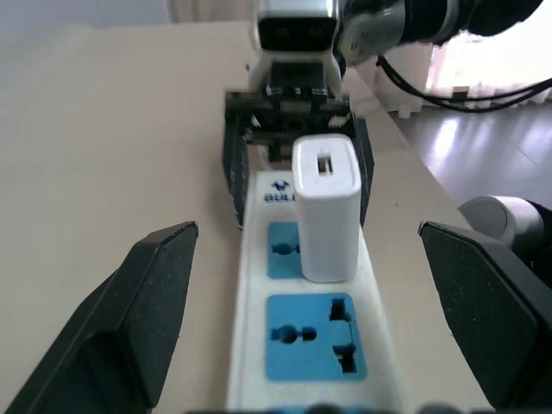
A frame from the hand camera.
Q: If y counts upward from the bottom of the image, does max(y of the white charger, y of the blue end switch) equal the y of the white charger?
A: Yes
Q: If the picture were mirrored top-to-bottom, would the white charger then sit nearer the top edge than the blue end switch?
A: No
